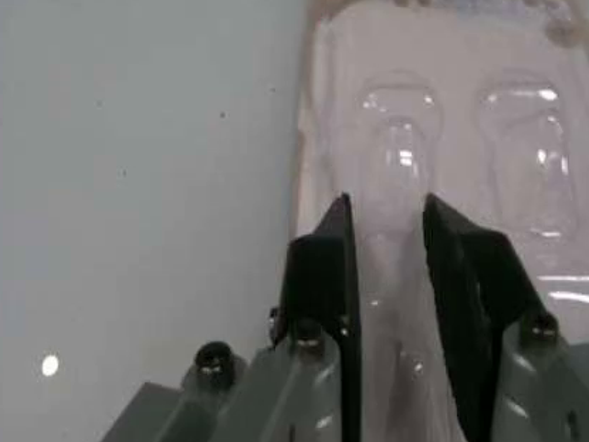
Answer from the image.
<question>what is distance between point (84, 164) and point (151, 262)
Report lengths in millimeters. A rough figure will do.</question>
<answer>34</answer>
<question>what is distance of point (6, 265) to the camera
Report lengths in millimeters. A rough figure will do.</question>
<answer>141</answer>
<question>Work out how far point (151, 262) is from the camera's viewpoint. Report lengths in millimeters. A rough figure will do.</question>
<answer>140</answer>
